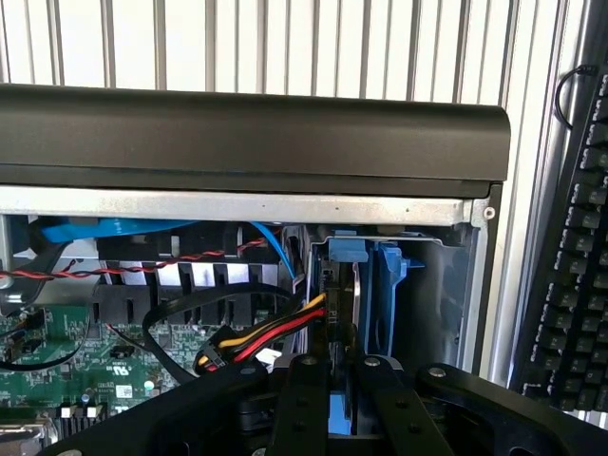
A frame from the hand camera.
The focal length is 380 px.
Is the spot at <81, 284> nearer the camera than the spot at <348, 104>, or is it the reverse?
The spot at <348, 104>.
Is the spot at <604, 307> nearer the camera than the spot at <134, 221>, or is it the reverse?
The spot at <134, 221>.
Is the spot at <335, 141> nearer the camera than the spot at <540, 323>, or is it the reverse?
The spot at <335, 141>.
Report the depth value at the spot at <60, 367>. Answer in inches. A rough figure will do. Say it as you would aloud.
Twelve inches.
